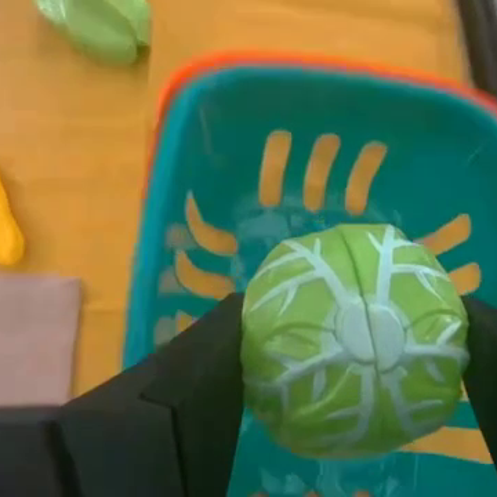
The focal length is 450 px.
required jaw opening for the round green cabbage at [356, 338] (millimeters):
44
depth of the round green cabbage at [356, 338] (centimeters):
8.2
